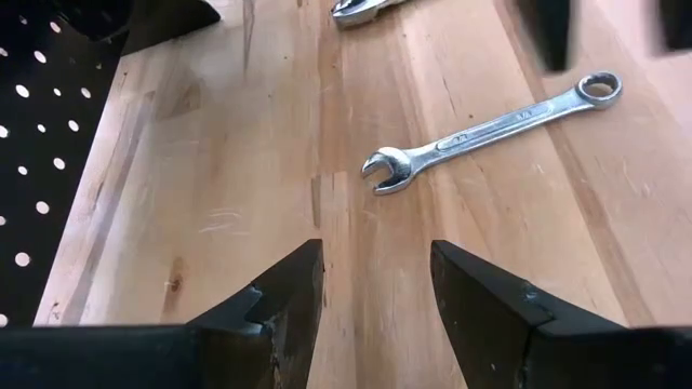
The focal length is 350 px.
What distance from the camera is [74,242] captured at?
0.601ft

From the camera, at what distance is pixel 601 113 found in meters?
0.139

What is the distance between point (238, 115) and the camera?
0.198 meters

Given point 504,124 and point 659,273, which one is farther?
point 504,124

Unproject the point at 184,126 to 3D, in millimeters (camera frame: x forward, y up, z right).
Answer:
(206, 42, -97)

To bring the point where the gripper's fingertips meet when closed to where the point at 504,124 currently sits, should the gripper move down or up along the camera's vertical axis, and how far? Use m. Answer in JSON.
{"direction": "up", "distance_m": 0.050}

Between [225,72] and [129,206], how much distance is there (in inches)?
3.91

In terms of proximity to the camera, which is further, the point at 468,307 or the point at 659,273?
the point at 659,273

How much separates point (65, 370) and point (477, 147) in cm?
14.4

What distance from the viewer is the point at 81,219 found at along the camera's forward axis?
0.190 m

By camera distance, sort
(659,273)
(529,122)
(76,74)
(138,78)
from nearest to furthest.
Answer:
(659,273)
(529,122)
(76,74)
(138,78)

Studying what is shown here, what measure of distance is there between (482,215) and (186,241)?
13.1cm

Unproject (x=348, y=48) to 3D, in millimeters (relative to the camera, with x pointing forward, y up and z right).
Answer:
(200, 86, 0)

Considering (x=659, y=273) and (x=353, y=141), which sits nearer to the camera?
(x=659, y=273)

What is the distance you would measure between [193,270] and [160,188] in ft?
0.191

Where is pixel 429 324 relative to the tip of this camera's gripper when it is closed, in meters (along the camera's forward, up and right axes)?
(0.009, -0.024, 0.017)

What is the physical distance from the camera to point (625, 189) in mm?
123

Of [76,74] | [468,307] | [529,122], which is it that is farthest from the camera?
[76,74]

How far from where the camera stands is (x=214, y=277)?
150mm

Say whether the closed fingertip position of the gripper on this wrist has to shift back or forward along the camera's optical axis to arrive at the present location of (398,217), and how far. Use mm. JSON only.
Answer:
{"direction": "forward", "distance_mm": 32}

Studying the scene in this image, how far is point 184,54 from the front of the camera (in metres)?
0.245

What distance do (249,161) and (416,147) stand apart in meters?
0.084

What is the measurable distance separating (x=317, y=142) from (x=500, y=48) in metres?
0.101

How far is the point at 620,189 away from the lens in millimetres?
124

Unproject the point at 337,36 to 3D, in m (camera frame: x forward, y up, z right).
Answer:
(0.207, 0.096, -0.007)

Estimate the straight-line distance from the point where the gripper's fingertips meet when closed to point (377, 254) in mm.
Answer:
27

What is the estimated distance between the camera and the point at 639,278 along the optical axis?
10.9 cm
